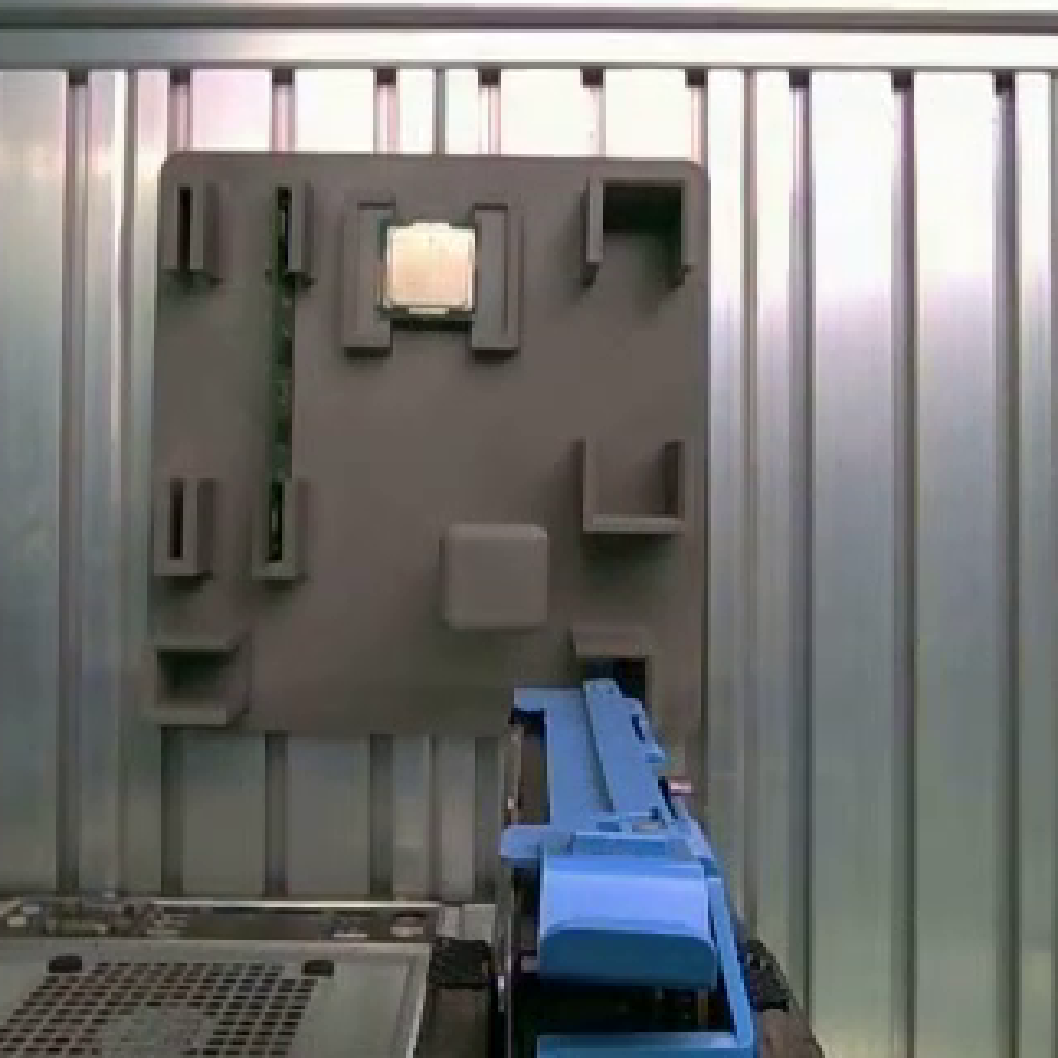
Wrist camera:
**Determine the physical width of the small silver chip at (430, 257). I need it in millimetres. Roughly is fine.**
Around 32 millimeters across.

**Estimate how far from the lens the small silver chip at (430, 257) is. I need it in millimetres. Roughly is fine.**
The camera is 472 millimeters from the small silver chip at (430, 257).

